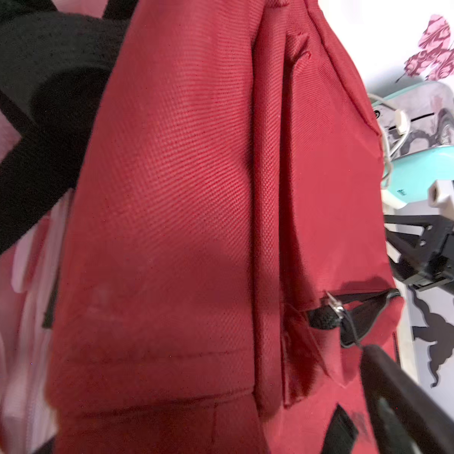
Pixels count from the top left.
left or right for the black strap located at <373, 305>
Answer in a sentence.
Relative to my fingers, the black strap located at <373, 305> is on my right.
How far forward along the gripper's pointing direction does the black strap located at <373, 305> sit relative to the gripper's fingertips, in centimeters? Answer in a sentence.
For the fingertips to be even with the black strap located at <373, 305>, the arm must advance 10.0 centimeters.
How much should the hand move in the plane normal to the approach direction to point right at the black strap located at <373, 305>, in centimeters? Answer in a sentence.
The sideways and vertical offset from the gripper's axis to the black strap located at <373, 305> is 9.9 centimeters to the right and 7.0 centimeters down.
